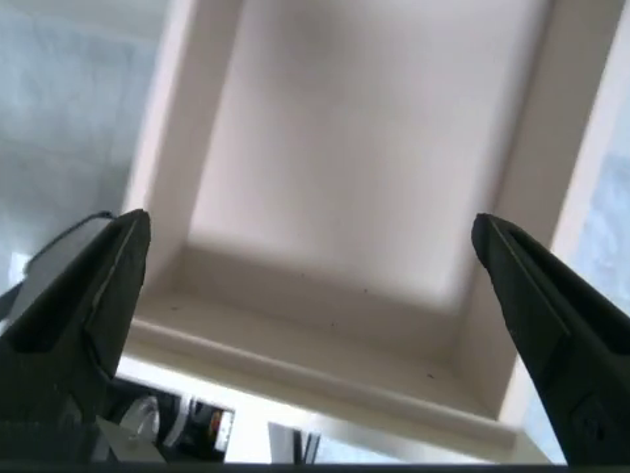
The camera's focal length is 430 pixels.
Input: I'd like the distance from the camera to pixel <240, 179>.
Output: Estimated at 48.4 cm.
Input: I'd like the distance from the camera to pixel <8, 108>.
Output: Estimated at 83.1 cm.
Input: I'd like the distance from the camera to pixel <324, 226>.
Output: Estimated at 48.1 cm.
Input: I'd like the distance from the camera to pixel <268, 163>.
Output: Estimated at 48.5 cm.
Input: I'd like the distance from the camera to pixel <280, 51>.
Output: Estimated at 47.9 cm.
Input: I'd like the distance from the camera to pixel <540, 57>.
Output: Estimated at 44.8 cm.
